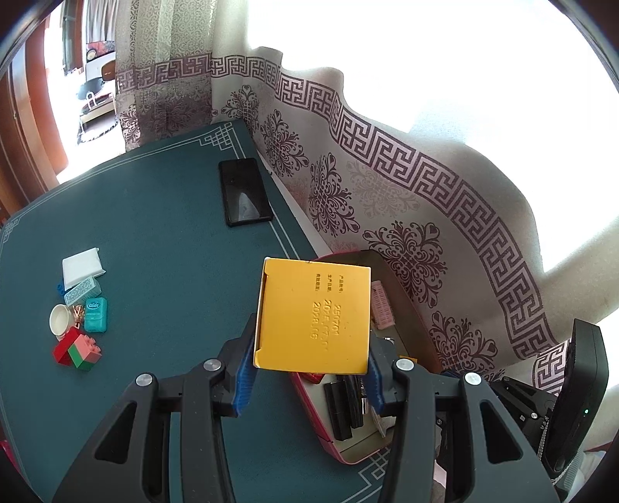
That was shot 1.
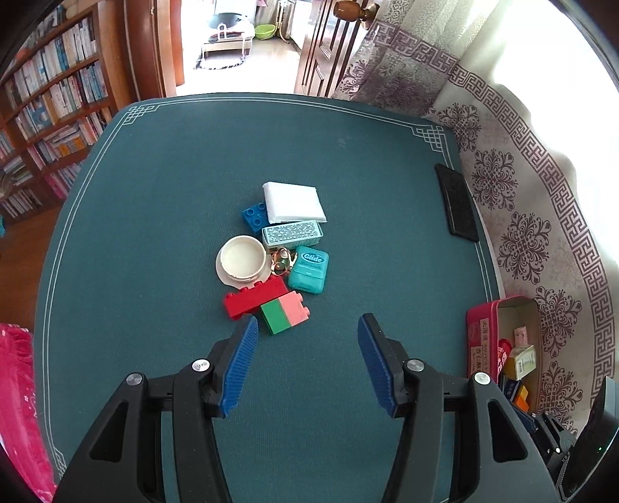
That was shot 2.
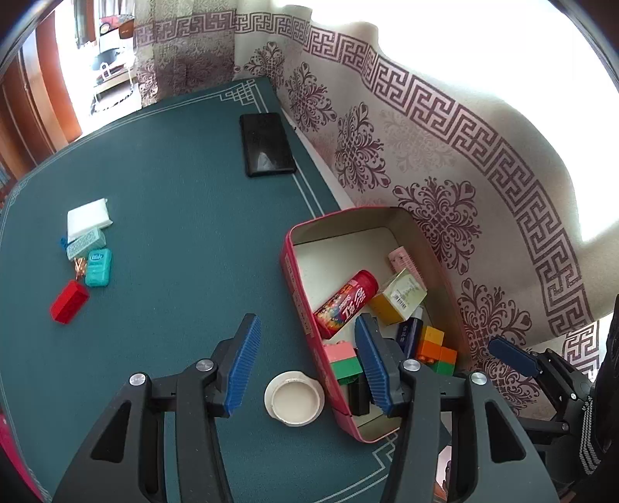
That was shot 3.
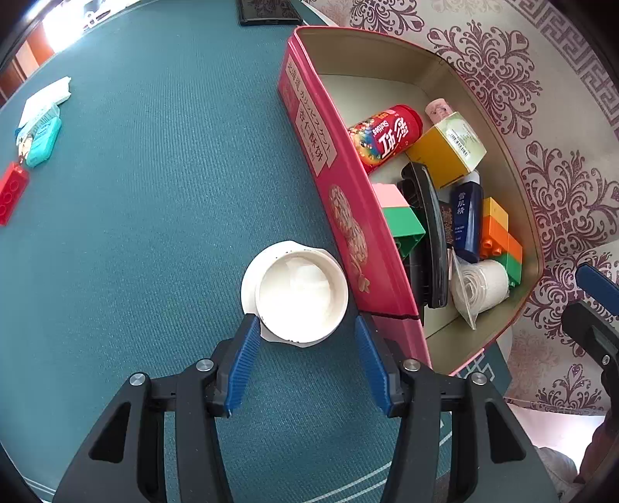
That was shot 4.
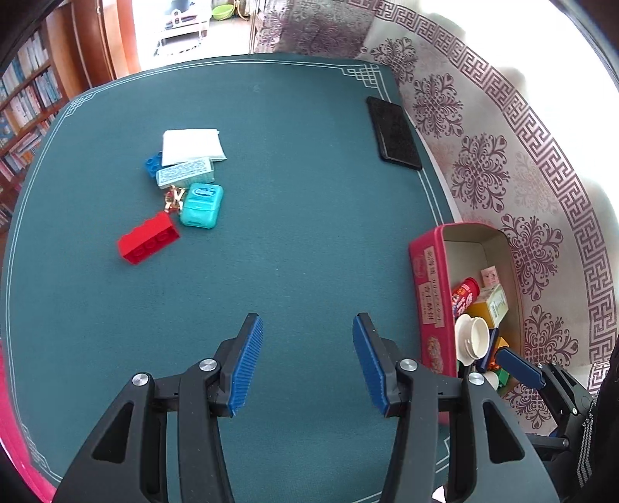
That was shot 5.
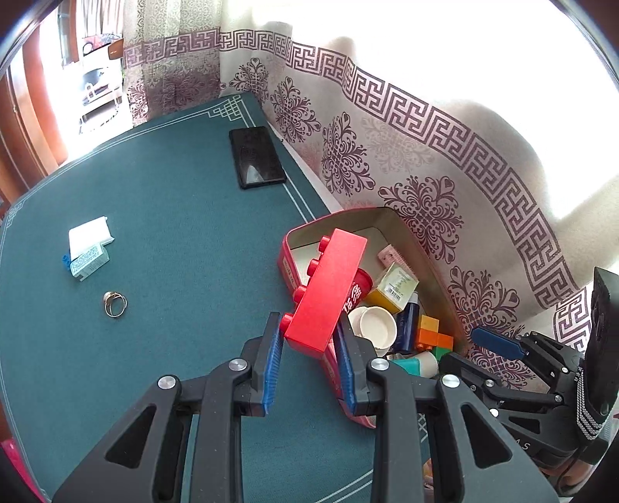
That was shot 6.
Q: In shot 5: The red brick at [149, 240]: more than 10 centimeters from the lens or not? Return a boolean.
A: True
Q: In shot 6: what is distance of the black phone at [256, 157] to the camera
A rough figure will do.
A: 38 centimeters.
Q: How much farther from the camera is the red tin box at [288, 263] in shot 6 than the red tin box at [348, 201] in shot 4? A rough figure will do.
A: 15 centimeters.
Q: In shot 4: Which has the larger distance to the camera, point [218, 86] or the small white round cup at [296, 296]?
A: Point [218, 86].
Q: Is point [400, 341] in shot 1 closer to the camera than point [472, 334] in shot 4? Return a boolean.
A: False
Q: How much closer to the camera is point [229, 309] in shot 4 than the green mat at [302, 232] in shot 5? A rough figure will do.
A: 13 centimeters.
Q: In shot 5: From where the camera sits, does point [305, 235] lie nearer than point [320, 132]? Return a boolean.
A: True
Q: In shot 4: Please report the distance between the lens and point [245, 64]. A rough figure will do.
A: 16 centimeters.
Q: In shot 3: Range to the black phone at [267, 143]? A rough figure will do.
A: 36 centimeters.
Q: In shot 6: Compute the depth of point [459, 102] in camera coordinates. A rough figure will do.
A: 16 centimeters.
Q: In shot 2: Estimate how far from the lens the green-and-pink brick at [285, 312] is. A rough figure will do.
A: 22 centimeters.
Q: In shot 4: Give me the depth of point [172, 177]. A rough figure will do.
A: 14 centimeters.
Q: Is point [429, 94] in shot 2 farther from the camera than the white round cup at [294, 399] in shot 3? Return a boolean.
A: True
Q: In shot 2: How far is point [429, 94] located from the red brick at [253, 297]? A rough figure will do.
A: 52 centimeters.
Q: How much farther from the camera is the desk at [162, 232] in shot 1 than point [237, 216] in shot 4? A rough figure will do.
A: 19 centimeters.
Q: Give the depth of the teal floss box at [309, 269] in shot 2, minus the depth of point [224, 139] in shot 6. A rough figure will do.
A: -14 centimeters.
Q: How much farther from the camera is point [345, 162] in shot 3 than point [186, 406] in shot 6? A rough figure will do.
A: 26 centimeters.
